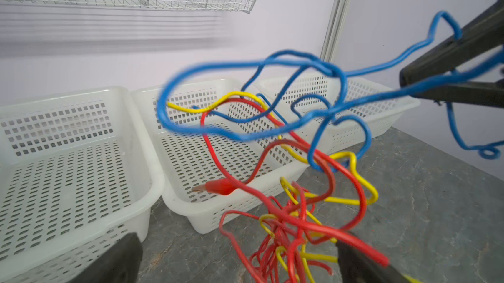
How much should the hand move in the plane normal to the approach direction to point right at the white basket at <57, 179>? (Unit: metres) 0.308 meters left / 0.138 meters down
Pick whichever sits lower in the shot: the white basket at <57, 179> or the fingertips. the fingertips
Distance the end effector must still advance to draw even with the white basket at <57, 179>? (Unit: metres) 0.219 meters
